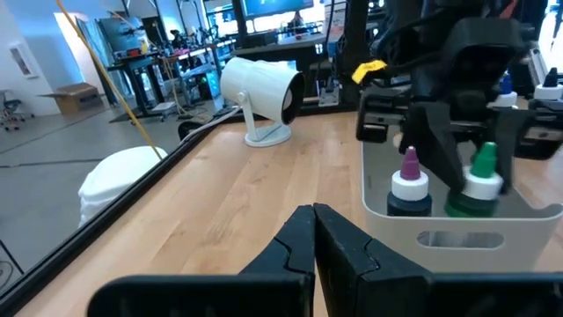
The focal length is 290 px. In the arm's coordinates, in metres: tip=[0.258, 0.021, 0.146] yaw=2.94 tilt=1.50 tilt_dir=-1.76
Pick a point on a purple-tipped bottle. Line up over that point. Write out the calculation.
Purple-tipped bottle: pixel (409, 183)
Spot straight below the gripper: below the picture
Error right in the picture ≈ 0.084 m
Error up in the picture ≈ 0.113 m
Picture right, in the arm's axes = (cos(yaw), sin(yaw)) = (cos(2.94), sin(2.94)) = (-0.980, 0.200)
Picture up, in the arm's axes = (-sin(yaw), cos(yaw)) = (-0.200, -0.980)
Move = error right * picture right + error up * picture up = 0.084 * (-0.980, 0.200) + 0.113 * (-0.200, -0.980) = (-0.105, -0.094) m
New position = tip + move = (0.258, 0.021) + (-0.105, -0.094) = (0.153, -0.073) m
Length of the move = sqrt((-0.105)^2 + (-0.094)^2) = 0.141 m
Lined up already (within 0.02 m)? 0.141 >= 0.02, so no
